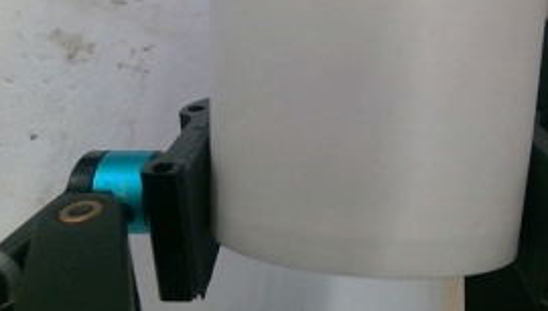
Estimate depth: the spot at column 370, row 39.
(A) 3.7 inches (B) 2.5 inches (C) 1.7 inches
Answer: B
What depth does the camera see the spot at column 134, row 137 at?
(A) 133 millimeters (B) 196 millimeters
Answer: B
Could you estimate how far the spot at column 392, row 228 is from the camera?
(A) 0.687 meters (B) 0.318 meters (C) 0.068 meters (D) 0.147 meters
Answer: C
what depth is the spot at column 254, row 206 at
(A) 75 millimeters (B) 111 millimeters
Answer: A
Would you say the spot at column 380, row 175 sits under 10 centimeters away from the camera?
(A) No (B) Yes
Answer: B
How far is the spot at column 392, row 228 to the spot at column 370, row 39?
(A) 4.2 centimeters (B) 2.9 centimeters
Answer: B
